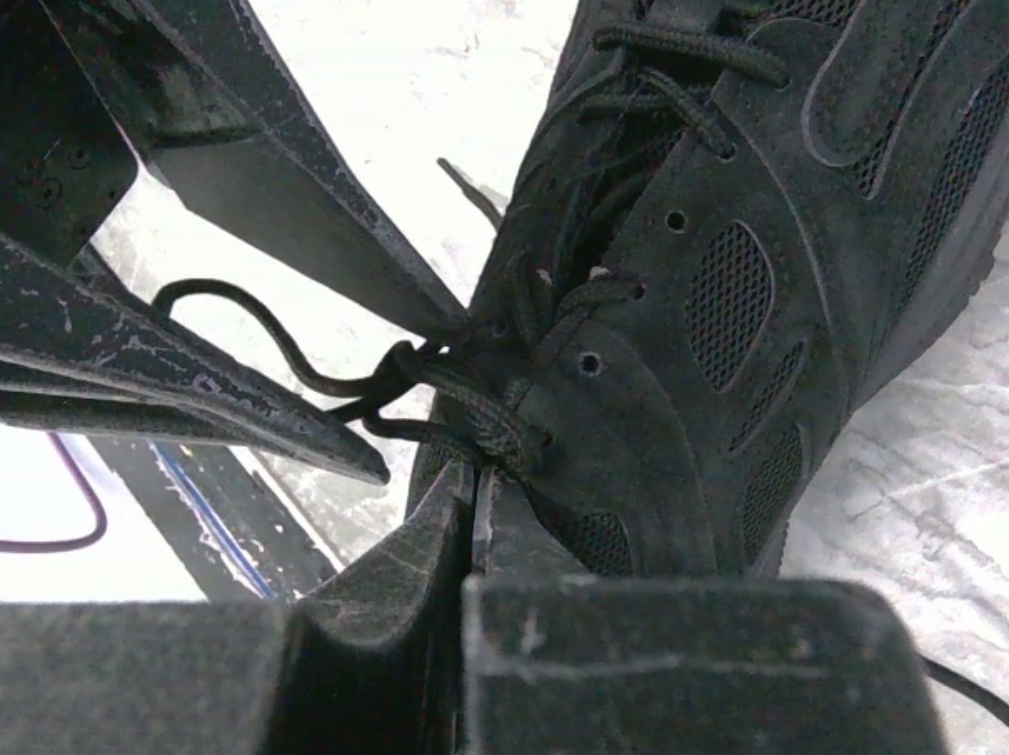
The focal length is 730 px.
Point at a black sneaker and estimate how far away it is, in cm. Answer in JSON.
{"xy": [793, 147], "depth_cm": 12.9}
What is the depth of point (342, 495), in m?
0.342
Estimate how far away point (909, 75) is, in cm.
12.8
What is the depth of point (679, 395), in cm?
13.4
